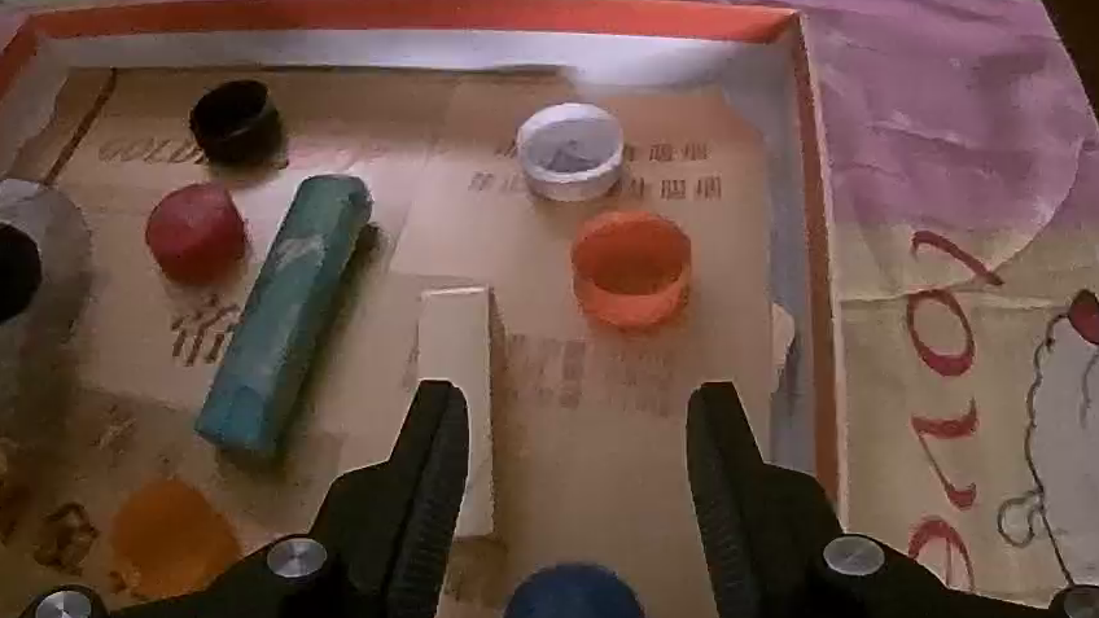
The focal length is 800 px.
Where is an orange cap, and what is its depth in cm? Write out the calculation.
Pixel: (630, 259)
Edge pixels: (626, 329), (633, 211)
Apparent span = sqrt((633 - 626)^2 + (329 - 211)^2) = 118 px
True span: about 3.1 cm
Distance = focal length * true span / apparent span = 800 * 3.1 / 118 = 21.0 cm
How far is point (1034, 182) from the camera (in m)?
0.233
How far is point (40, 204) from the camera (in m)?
0.215
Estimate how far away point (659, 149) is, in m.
0.239
